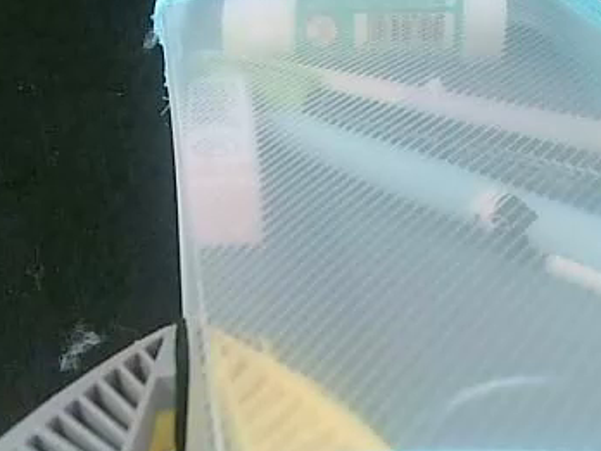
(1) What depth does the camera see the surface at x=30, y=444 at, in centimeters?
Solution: Looks like 10.1 cm.
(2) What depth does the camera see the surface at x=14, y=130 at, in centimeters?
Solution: Looks like 26.0 cm.
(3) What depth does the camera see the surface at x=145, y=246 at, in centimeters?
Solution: Looks like 25.6 cm.
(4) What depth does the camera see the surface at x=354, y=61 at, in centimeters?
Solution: Looks like 25.7 cm.
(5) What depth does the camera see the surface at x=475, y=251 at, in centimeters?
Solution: Looks like 20.5 cm.
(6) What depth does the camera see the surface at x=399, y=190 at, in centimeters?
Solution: Looks like 22.3 cm.
